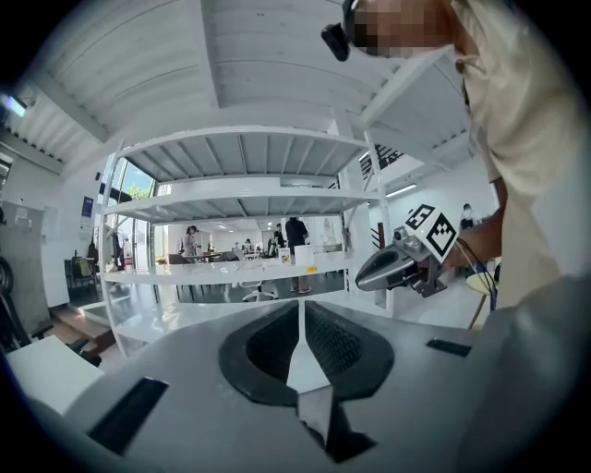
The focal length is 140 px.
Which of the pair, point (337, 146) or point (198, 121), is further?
point (198, 121)

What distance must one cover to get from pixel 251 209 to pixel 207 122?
1343 millimetres

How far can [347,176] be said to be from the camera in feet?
4.397

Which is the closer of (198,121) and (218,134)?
(218,134)

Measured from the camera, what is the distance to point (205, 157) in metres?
0.892

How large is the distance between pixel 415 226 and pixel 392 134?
254.8 cm

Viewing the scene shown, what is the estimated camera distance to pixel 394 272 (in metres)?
0.197

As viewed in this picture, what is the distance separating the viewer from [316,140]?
86.2 cm

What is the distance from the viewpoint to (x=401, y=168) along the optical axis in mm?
3012

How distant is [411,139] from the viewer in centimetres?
181.0

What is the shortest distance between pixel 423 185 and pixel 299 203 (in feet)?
14.510

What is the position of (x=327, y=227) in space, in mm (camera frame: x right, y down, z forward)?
(910, -245, 4197)

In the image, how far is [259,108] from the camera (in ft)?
4.009

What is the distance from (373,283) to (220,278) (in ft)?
2.083

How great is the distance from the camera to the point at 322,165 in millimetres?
1211

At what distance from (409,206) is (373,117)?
11.510ft

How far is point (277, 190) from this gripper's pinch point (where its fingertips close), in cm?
66.1

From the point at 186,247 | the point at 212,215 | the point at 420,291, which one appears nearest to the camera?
the point at 420,291

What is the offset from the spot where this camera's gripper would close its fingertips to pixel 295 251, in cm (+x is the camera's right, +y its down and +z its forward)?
(-1.6, 3.3, 63.4)

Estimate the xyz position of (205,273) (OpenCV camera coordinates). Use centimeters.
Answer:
(-44.3, 18.4, 59.0)

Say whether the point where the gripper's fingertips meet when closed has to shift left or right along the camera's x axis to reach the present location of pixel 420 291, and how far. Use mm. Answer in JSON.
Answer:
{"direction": "right", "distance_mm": 215}

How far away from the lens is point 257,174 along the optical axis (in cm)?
125.5

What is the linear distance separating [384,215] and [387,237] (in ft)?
0.508

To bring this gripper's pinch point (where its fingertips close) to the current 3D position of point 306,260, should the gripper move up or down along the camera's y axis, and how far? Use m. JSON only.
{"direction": "down", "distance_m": 0.073}

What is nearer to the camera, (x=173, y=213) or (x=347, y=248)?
(x=173, y=213)

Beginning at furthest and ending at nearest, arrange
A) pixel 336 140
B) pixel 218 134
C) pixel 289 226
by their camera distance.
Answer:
pixel 289 226
pixel 336 140
pixel 218 134

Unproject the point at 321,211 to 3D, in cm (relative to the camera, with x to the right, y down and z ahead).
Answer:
(22.6, -23.0, 127.5)
